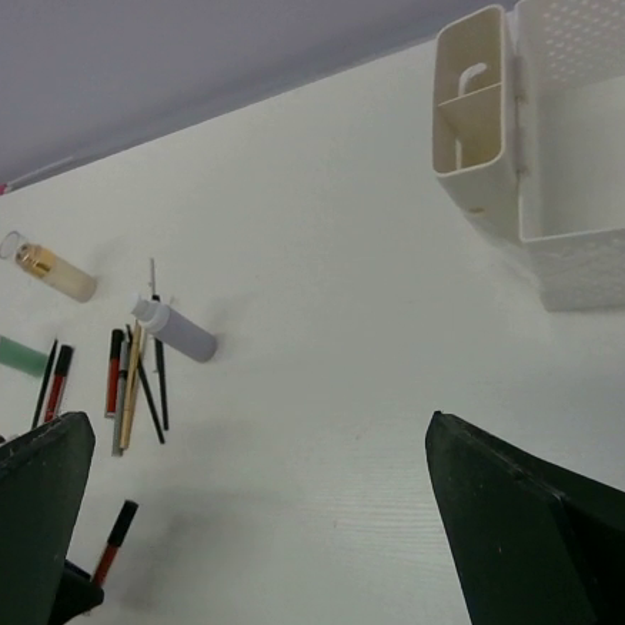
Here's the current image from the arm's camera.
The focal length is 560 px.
Question: If a hook dragged the grey-purple bottle at x=179, y=328 horizontally until it reached the nearer side edge of the picture, would it move right or left?
Answer: left

Question: Which of the gripper's sides, left or right, faces away from the grey-purple bottle at x=179, y=328 from the wrist camera's view?
Answer: right

